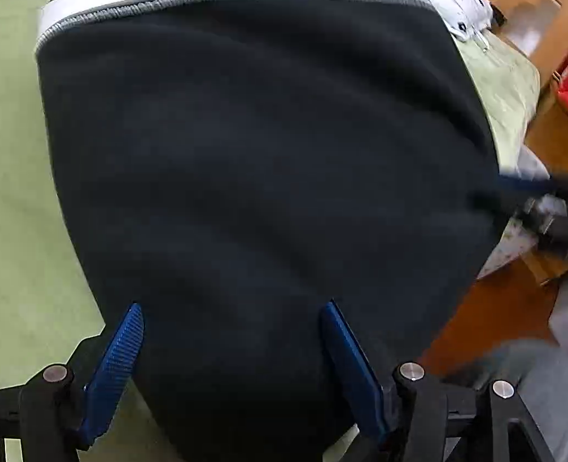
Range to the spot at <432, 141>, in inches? The depth is 7.2 inches.
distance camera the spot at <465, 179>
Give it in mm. Roughly 184 millimeters.
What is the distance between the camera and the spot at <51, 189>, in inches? The depth is 5.7 inches.
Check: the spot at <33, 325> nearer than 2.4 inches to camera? no
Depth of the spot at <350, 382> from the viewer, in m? Close to 0.089 meters.
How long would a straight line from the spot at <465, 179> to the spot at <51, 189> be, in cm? About 23.7 centimeters.
